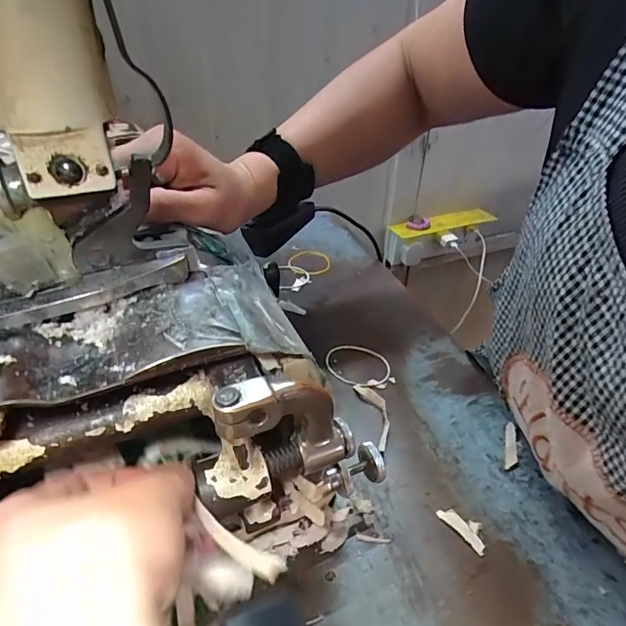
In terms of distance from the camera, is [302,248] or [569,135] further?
[302,248]

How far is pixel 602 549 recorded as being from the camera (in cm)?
25.3

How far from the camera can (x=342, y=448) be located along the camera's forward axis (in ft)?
0.74

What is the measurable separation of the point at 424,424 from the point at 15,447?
0.26 m

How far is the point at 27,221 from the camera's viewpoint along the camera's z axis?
0.600ft

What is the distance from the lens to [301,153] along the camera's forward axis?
1.107 ft

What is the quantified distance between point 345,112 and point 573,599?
354 millimetres

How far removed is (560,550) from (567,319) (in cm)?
14.6

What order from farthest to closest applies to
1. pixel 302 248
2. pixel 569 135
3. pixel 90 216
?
1. pixel 302 248
2. pixel 569 135
3. pixel 90 216

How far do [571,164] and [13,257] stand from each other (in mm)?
268

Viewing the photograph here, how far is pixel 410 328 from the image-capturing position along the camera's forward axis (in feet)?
1.43

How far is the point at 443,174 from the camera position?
93.9 centimetres

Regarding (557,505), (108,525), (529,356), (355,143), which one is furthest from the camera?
(355,143)

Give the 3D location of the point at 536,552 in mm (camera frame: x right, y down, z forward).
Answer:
(132, 141, 252)

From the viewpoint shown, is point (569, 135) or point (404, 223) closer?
point (569, 135)

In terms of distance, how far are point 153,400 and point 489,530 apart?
8.47 inches

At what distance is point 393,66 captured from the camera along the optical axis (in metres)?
0.36

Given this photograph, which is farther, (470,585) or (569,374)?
(470,585)

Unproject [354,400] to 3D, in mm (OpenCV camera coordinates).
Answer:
(33, 71, 347)

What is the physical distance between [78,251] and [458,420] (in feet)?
0.93

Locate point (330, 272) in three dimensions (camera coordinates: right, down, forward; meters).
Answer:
(0.021, -0.048, 0.511)

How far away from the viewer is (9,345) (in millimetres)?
179

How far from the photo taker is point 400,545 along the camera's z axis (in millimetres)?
254
